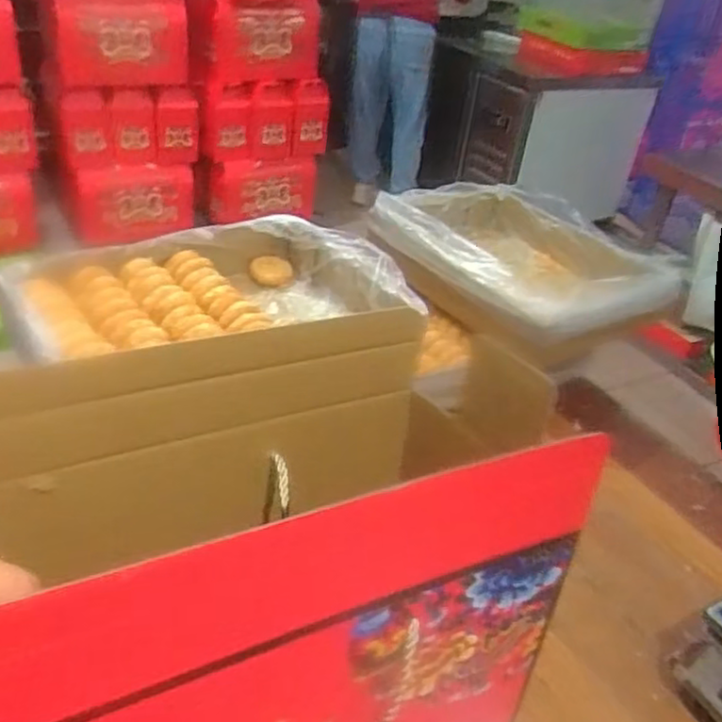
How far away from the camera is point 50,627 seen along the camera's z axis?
0.688 feet

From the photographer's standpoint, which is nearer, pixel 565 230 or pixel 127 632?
pixel 127 632

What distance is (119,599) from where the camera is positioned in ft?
0.71

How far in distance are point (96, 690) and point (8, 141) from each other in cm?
267.5

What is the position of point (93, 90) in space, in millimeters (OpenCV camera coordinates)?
(-948, -958, 2439)

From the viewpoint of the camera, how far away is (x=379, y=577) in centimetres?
28.3

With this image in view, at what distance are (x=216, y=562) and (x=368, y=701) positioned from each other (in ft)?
0.46

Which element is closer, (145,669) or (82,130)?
(145,669)

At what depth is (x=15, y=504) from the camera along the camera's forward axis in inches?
13.37

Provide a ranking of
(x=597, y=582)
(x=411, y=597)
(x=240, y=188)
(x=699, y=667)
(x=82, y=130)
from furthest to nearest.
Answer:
(x=240, y=188), (x=82, y=130), (x=597, y=582), (x=699, y=667), (x=411, y=597)

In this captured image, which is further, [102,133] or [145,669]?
[102,133]

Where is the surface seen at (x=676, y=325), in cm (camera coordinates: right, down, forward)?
(122.7, -13.8, 267.6)

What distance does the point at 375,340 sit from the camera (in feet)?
1.34

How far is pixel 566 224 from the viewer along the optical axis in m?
1.37

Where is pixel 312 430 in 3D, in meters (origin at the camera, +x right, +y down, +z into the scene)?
(-0.029, 0.042, 0.416)

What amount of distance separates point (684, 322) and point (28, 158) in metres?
2.53

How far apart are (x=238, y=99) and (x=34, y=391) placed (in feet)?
8.54

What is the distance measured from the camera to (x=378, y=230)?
3.978ft

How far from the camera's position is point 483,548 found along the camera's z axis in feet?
1.02

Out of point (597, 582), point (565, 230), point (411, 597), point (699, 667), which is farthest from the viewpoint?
point (565, 230)

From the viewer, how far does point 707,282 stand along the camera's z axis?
252.7 centimetres

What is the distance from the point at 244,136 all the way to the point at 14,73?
0.81 meters

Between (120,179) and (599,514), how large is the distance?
7.597 feet
